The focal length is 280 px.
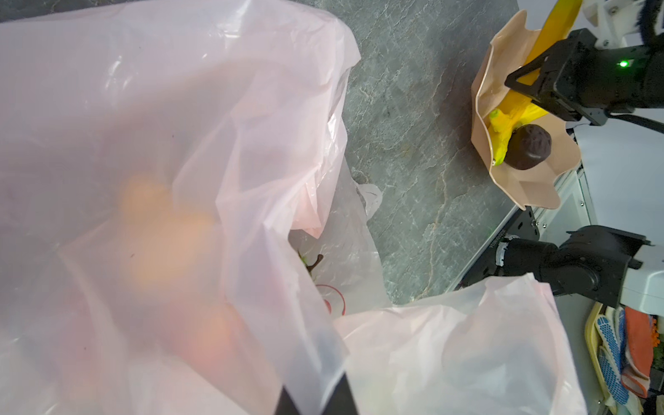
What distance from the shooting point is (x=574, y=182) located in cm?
61.3

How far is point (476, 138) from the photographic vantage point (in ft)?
1.229

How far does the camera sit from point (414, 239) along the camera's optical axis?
1.255 feet

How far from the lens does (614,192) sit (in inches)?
24.79

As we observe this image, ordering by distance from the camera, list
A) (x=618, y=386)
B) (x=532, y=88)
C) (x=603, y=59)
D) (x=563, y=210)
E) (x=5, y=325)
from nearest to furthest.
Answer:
(x=5, y=325) → (x=603, y=59) → (x=532, y=88) → (x=563, y=210) → (x=618, y=386)

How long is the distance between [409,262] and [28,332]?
0.360 m

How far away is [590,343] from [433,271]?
1.665 ft

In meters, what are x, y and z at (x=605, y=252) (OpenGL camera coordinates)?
(0.311, -0.046, -0.355)

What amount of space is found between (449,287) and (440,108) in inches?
9.21

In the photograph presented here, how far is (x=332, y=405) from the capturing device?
66 mm

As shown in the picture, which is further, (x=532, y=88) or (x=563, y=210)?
(x=563, y=210)

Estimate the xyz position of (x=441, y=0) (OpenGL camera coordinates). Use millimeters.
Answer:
(150, 268, -390)

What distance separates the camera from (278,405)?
0.211 feet

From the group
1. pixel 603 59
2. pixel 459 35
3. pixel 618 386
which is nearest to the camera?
pixel 603 59

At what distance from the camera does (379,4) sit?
333mm

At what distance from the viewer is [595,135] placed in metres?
0.595

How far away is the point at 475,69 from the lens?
17.13 inches

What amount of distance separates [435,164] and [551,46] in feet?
0.574

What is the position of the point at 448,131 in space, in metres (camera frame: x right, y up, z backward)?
(0.162, 0.101, -0.408)

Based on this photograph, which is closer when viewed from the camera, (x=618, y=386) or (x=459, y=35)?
(x=459, y=35)

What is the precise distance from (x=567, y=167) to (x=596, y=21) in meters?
0.195

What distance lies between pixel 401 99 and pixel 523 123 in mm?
206

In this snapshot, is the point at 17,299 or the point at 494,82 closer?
the point at 17,299
